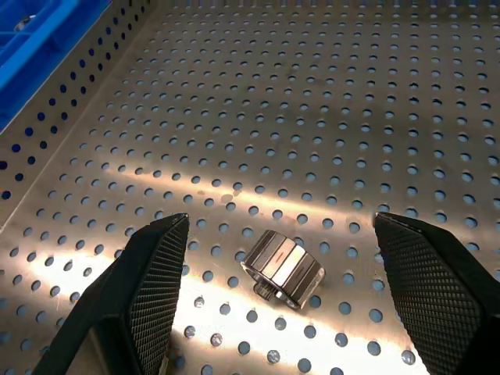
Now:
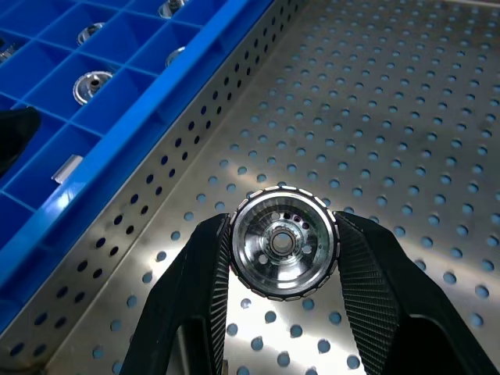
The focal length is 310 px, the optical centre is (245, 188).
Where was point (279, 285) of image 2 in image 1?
moved
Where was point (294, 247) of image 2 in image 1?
moved
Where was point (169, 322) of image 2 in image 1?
on the gripper
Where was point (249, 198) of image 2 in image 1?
moved
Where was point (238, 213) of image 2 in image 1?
on the gripper
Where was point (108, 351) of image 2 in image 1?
out of view
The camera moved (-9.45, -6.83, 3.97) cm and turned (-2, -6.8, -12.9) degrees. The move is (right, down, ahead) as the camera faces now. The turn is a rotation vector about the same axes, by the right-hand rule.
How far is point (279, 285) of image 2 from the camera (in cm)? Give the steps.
Match in image 1: it moved, so can't triangulate
Depth ≈ 9.3 cm
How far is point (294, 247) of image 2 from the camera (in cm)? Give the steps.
Match in image 1: it moved, so can't triangulate
Depth ≈ 9.7 cm
